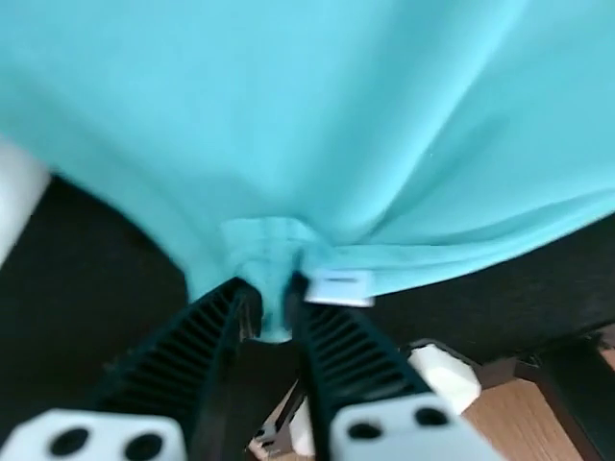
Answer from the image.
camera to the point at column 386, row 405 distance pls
7.8 cm.
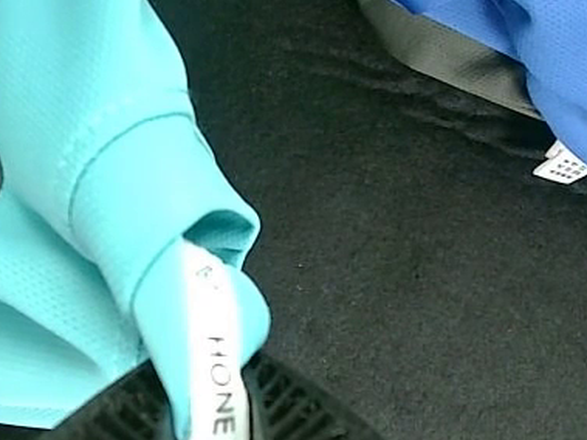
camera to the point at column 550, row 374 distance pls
29.5 cm.
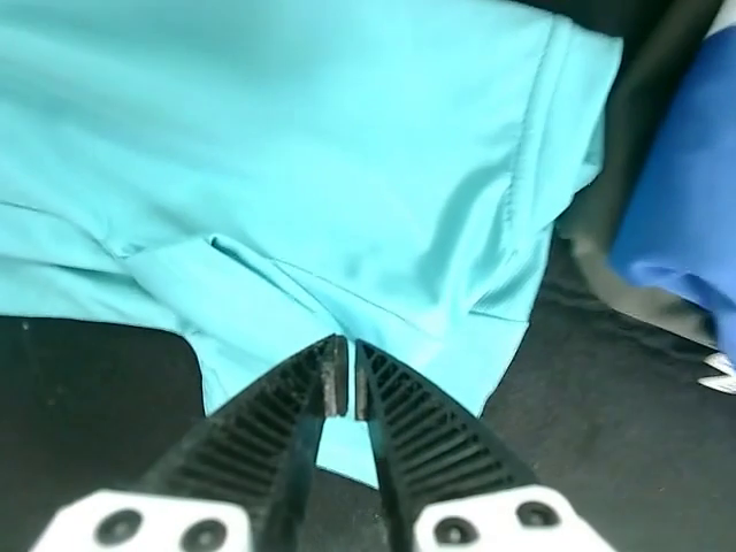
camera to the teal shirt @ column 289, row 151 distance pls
19.0 cm.
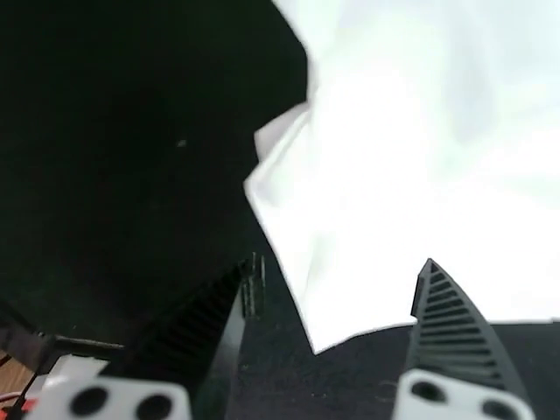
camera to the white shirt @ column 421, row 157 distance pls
14.4 cm.
